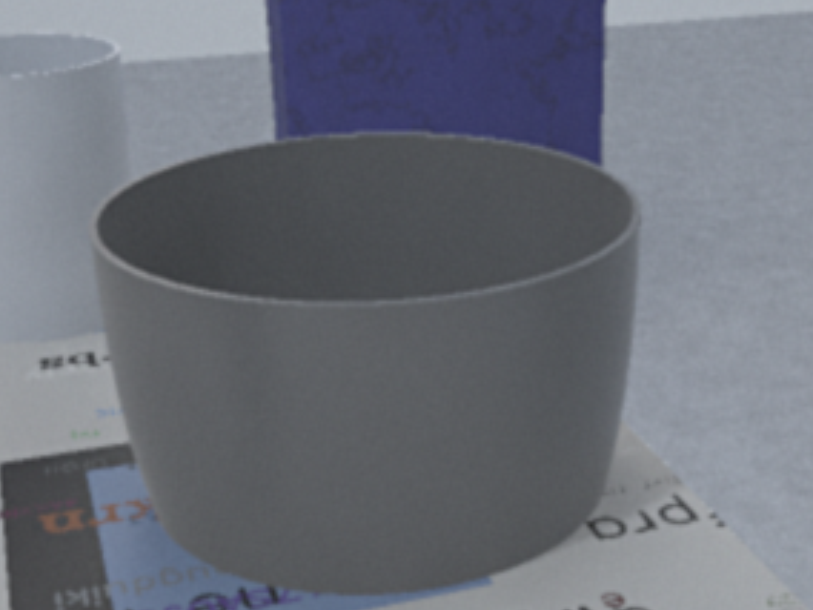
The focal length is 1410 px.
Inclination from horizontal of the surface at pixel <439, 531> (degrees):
81°
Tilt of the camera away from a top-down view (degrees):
68°
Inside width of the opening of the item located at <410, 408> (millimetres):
180mm
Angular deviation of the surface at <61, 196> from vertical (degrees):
1°
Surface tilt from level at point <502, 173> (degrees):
90°
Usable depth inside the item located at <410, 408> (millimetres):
97mm
